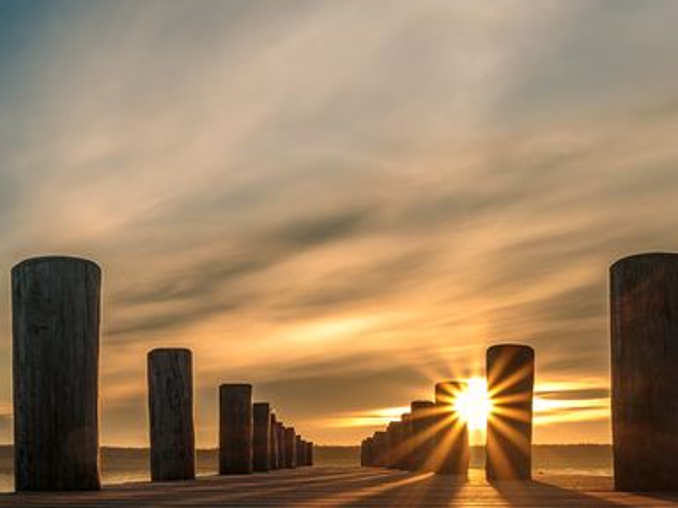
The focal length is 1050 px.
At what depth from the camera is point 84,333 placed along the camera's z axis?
6.44 m

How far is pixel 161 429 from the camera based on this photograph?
10.4 m

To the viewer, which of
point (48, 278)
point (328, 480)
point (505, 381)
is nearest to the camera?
point (48, 278)

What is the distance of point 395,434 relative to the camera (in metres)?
23.7

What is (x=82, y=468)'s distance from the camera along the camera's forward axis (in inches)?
253

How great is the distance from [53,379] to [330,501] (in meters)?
1.78

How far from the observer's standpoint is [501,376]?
9.64 m

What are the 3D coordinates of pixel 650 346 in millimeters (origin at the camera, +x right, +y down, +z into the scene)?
(1906, 550, 6637)

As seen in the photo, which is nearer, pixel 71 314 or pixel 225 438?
pixel 71 314

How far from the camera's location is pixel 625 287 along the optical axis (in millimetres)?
6746

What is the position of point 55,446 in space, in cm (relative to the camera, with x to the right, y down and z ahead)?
(-169, 113, 636)

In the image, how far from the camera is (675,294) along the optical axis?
662 cm

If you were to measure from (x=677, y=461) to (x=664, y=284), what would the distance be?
1.08 m

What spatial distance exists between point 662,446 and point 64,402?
366 cm

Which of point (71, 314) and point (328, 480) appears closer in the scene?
point (71, 314)

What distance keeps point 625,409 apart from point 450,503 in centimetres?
150

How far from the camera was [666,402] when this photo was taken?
6689mm

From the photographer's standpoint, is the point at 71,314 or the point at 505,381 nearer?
the point at 71,314

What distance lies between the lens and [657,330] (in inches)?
261

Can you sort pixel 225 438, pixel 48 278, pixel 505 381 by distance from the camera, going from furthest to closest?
1. pixel 225 438
2. pixel 505 381
3. pixel 48 278

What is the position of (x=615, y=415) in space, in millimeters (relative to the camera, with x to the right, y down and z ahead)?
(1744, 1004, 6896)

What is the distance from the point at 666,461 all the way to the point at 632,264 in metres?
1.21

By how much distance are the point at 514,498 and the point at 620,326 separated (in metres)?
1.27
